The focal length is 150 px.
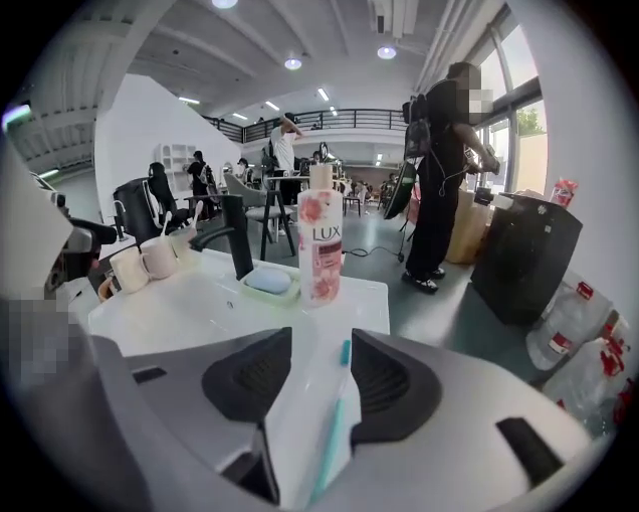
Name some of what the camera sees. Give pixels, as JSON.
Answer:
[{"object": "toothbrush", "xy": [332, 445]}]

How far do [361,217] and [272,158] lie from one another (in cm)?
221.8

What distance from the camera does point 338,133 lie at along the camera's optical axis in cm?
472.0

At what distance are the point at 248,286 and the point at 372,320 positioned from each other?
0.756 ft

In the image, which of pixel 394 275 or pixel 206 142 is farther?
pixel 206 142

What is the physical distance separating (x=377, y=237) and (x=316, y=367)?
2122 mm

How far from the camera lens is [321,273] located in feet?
0.728

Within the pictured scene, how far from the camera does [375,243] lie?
1877 millimetres

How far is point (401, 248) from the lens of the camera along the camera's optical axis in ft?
5.715

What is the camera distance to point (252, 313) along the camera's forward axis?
10.18 inches

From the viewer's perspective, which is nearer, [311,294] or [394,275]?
[311,294]

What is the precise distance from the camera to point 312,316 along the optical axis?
0.779 ft

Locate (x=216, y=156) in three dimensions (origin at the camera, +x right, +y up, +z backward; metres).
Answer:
(-3.061, 2.946, -3.539)

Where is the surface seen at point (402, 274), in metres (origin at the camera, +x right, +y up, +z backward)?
(0.736, -0.161, -1.247)

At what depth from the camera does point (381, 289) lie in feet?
0.934

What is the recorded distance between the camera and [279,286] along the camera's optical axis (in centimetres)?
27.4

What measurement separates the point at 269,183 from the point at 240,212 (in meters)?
1.720

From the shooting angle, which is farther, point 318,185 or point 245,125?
point 245,125
